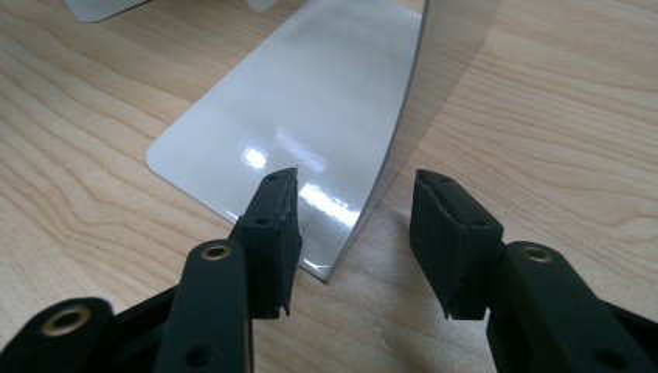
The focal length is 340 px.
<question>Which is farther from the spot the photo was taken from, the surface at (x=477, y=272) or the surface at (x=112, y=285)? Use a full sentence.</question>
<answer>Between the surface at (x=477, y=272) and the surface at (x=112, y=285), the one lying at greater depth is the surface at (x=112, y=285).</answer>
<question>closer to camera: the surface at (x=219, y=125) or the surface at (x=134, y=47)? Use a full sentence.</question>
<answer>Out of the surface at (x=219, y=125) and the surface at (x=134, y=47), closest to the camera is the surface at (x=219, y=125).</answer>
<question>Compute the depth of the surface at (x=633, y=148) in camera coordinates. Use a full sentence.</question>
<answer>The estimated depth of the surface at (x=633, y=148) from the camera is 12.7 cm.</answer>
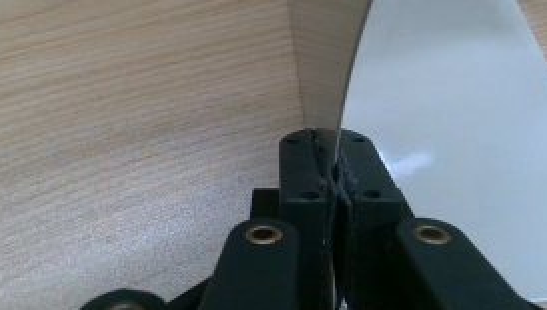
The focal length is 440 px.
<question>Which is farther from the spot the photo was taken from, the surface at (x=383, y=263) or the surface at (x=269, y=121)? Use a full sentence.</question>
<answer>Between the surface at (x=383, y=263) and the surface at (x=269, y=121), the one lying at greater depth is the surface at (x=269, y=121).</answer>
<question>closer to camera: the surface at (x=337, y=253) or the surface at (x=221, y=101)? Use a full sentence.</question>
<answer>Out of the surface at (x=337, y=253) and the surface at (x=221, y=101), closest to the camera is the surface at (x=337, y=253).</answer>
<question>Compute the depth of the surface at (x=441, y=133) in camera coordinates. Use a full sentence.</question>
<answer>The estimated depth of the surface at (x=441, y=133) from the camera is 12.7 cm.</answer>
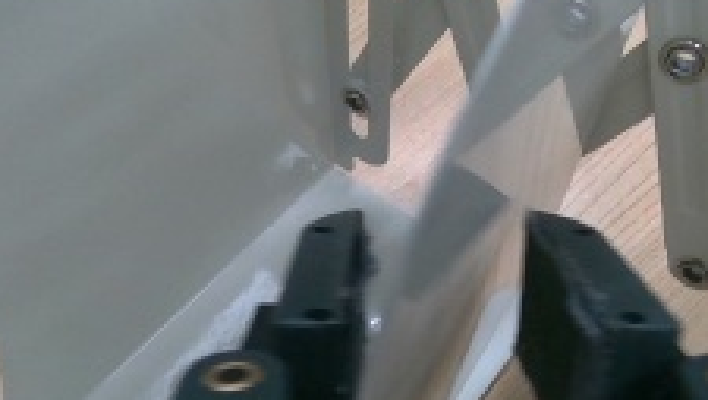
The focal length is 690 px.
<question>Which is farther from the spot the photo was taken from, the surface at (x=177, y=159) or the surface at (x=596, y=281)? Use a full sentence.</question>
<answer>Between the surface at (x=177, y=159) and the surface at (x=596, y=281), the one lying at greater depth is the surface at (x=177, y=159).</answer>
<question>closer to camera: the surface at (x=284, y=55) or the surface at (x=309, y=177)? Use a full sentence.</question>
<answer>Out of the surface at (x=284, y=55) and the surface at (x=309, y=177), closest to the camera is the surface at (x=284, y=55).</answer>
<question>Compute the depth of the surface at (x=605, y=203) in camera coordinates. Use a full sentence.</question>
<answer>The estimated depth of the surface at (x=605, y=203) from the camera is 22.5 cm.</answer>
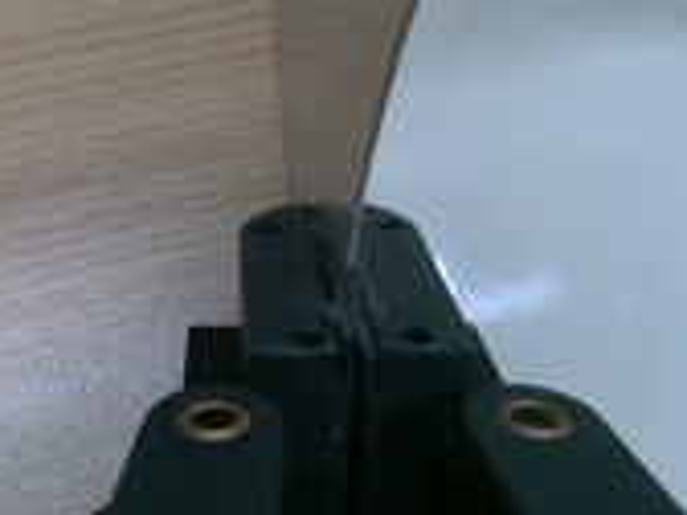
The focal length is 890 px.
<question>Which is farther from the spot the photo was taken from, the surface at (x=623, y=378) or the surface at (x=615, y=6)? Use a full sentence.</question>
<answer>Between the surface at (x=623, y=378) and the surface at (x=615, y=6), the one lying at greater depth is the surface at (x=615, y=6).</answer>
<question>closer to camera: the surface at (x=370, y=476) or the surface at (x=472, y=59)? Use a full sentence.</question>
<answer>Out of the surface at (x=370, y=476) and the surface at (x=472, y=59), closest to the camera is the surface at (x=370, y=476).</answer>
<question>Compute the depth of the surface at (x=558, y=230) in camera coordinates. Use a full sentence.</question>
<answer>The estimated depth of the surface at (x=558, y=230) from the camera is 13.2 cm.</answer>
